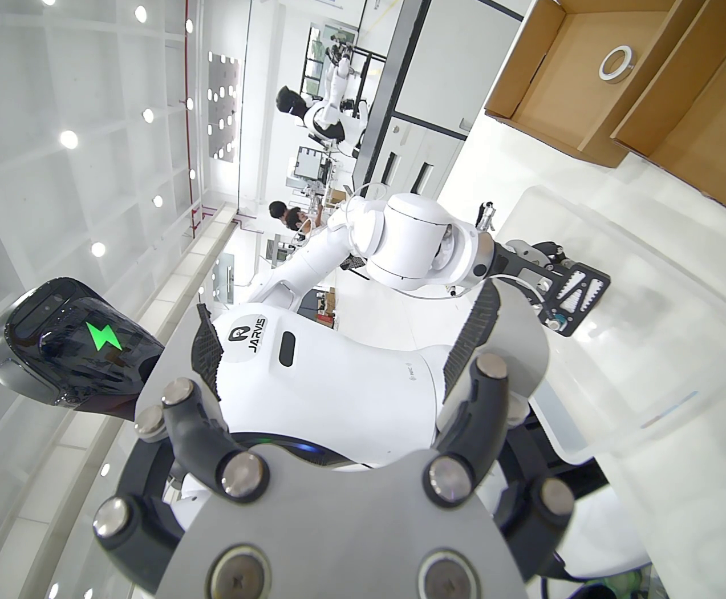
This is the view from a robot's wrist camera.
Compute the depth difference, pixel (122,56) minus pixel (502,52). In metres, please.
2.04
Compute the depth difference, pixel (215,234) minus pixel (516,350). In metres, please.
5.29
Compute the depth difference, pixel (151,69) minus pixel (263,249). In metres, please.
-2.36
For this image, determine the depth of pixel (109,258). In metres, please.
3.57
